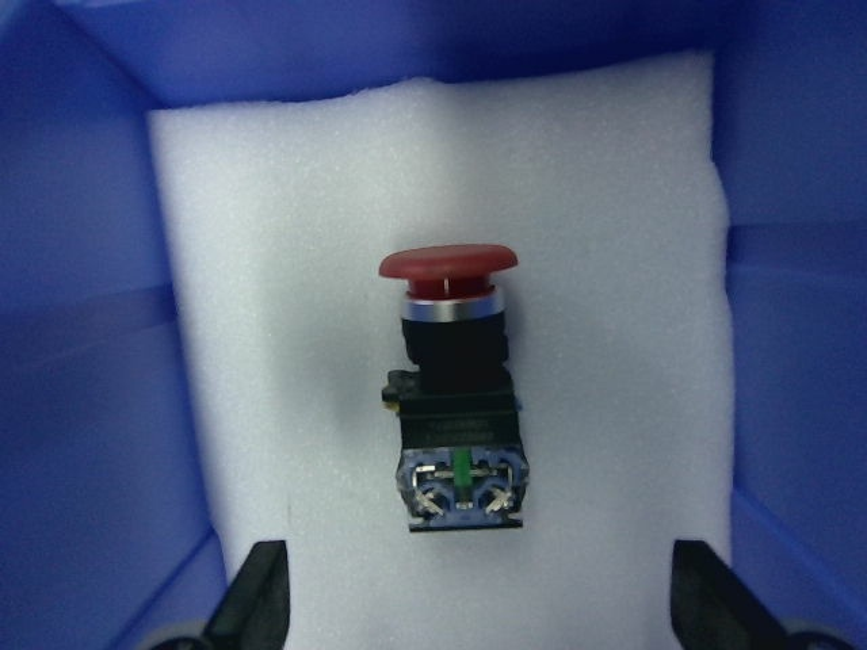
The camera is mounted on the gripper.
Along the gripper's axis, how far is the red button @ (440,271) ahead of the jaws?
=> 1.0 cm
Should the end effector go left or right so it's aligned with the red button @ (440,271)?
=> Left
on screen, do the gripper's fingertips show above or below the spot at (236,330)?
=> Below
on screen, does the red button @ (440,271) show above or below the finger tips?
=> Above
